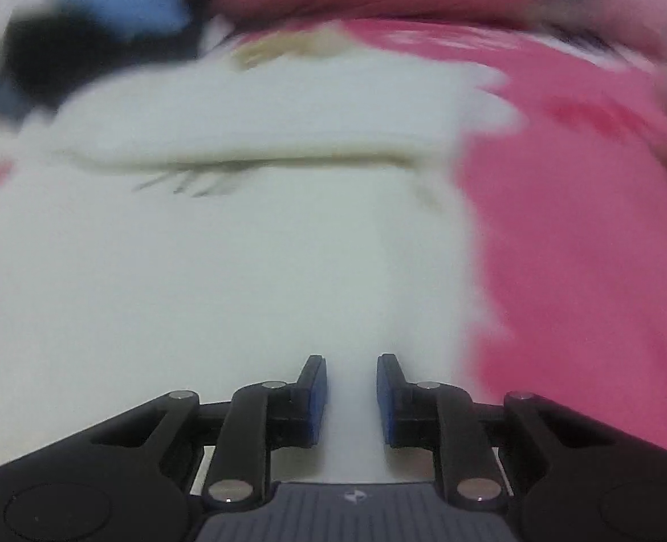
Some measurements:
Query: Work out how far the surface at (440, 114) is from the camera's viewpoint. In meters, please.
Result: 0.272 metres.
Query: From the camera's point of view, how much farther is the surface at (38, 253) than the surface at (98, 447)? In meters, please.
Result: 0.163 metres.
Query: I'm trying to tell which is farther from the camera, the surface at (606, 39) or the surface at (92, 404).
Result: The surface at (606, 39).
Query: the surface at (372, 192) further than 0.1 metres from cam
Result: Yes.
